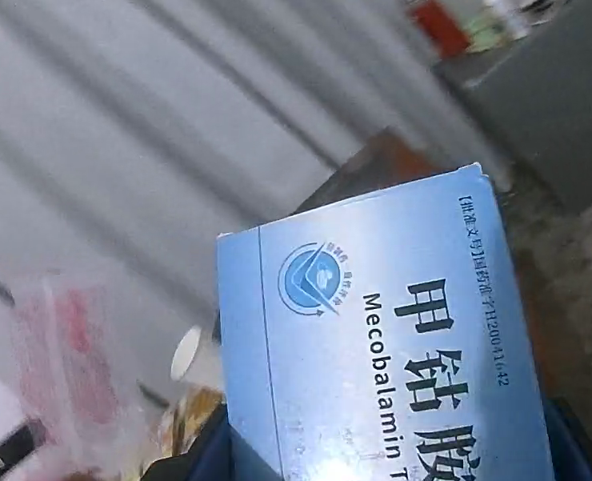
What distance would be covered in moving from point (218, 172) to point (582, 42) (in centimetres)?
92.2

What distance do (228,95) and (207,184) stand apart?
270mm

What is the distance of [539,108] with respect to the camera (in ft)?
2.929

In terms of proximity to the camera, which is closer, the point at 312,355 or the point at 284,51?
the point at 312,355

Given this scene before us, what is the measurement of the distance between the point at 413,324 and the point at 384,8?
45.93 inches

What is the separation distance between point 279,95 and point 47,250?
82.8 cm

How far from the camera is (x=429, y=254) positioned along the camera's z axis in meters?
0.097

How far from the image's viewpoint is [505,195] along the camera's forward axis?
4.314 feet

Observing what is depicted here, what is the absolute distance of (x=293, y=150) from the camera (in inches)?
45.98

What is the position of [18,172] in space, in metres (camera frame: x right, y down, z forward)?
(-0.806, -0.207, 1.248)

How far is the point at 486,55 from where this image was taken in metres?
0.960

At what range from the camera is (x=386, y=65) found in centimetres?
112.7

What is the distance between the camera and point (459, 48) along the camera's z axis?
1077 mm

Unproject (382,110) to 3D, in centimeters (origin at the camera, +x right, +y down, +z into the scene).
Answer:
(20.0, -31.4, 114.8)

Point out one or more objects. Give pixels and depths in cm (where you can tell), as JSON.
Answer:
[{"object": "pink wrapper", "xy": [74, 359]}, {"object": "blue medicine box", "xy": [394, 439], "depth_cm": 8.8}]

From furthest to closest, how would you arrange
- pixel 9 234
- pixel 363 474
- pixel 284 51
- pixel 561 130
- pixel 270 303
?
pixel 9 234
pixel 284 51
pixel 561 130
pixel 270 303
pixel 363 474

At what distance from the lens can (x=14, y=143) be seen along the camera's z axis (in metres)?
1.235

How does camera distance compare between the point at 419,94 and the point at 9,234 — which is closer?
the point at 419,94
